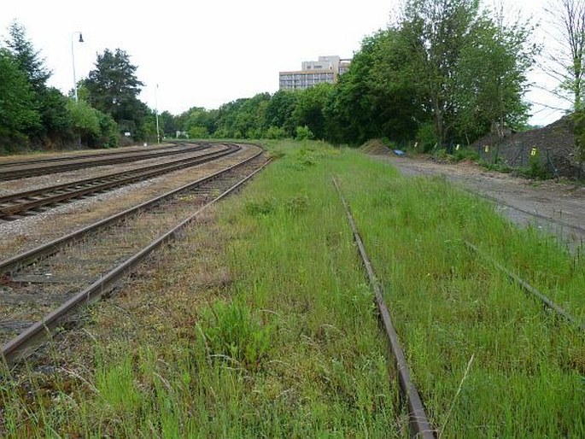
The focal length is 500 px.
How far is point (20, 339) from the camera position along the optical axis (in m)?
4.17

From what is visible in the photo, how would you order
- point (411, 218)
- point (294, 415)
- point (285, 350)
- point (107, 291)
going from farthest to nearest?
point (411, 218) > point (107, 291) > point (285, 350) > point (294, 415)

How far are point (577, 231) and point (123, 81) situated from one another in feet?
247

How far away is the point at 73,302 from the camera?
16.7ft

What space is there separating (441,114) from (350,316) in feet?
136

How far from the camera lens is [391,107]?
5212 centimetres

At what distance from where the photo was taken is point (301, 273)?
587 centimetres

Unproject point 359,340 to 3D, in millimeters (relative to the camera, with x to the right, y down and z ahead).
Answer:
(544, 974, 4000)

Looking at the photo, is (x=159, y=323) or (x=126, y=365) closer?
(x=126, y=365)

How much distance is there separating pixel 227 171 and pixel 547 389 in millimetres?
21233

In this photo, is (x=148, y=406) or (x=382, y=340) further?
(x=382, y=340)

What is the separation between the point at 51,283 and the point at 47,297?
60cm

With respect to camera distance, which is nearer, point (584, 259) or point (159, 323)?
point (159, 323)

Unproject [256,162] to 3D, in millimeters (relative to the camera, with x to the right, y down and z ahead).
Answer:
(-2272, -3597, 31438)

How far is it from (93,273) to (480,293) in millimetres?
4769

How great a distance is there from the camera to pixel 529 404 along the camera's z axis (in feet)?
9.80

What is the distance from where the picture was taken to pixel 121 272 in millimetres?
6340

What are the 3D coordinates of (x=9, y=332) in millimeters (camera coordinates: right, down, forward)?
(-2620, 1049, 4602)

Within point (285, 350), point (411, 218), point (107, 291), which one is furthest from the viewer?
point (411, 218)

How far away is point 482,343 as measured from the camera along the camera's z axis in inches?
155

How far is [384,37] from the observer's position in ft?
155

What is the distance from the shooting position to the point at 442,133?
138 feet

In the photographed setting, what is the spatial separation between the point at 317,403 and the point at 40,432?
1709 mm
